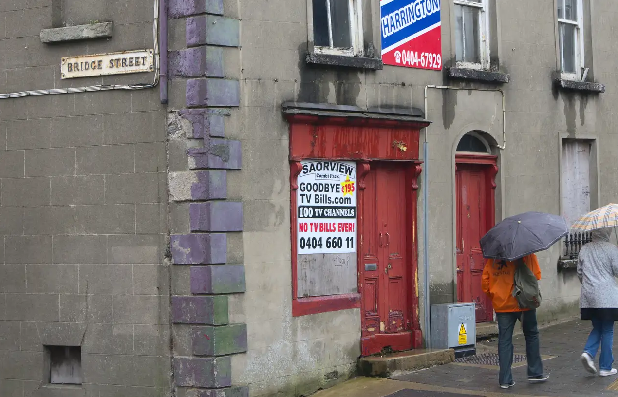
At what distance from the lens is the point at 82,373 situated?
1120cm

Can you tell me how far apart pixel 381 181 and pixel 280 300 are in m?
2.35

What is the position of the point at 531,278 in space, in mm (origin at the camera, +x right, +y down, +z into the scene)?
(2435, 879, 10866)

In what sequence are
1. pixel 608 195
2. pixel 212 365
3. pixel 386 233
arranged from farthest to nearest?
pixel 608 195 → pixel 386 233 → pixel 212 365

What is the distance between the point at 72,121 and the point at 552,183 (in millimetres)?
7371

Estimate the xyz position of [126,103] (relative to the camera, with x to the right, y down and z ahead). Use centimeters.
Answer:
(-201, -104, 1097)

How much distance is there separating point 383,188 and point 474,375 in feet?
8.49

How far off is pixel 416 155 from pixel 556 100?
3.34m

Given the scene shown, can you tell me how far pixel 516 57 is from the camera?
14.4 meters

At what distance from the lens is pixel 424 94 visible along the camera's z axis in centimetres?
1310

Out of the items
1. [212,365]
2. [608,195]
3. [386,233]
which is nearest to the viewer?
[212,365]

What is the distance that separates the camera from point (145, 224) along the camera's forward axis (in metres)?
10.8

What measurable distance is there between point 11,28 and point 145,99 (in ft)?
6.97

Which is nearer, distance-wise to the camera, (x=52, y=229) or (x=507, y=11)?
(x=52, y=229)

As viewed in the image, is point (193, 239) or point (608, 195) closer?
point (193, 239)

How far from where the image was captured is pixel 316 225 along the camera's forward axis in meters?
11.7

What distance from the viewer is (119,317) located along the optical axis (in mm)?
10957

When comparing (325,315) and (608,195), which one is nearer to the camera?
(325,315)

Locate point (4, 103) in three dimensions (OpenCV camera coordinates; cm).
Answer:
(-359, -112, 1177)

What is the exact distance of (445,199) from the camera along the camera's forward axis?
43.8ft

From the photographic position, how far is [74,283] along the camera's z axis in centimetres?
1125

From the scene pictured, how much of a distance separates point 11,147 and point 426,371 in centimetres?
562

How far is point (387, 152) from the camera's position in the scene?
1247 centimetres
